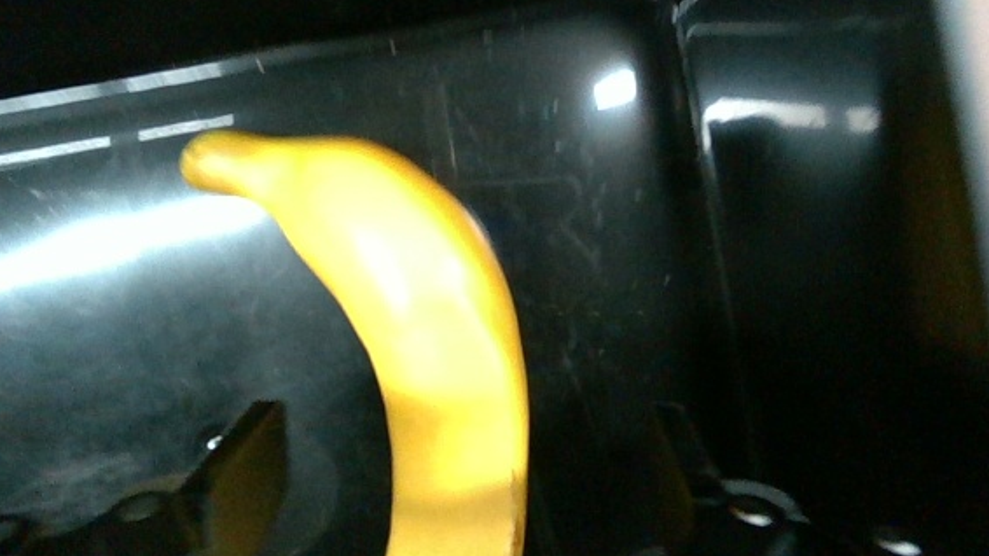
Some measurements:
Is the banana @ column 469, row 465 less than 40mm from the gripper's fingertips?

Yes

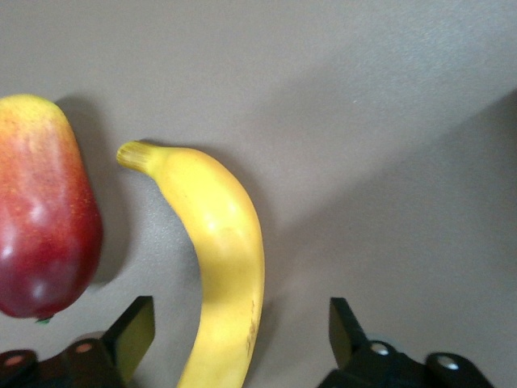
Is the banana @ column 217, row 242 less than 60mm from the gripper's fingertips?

Yes

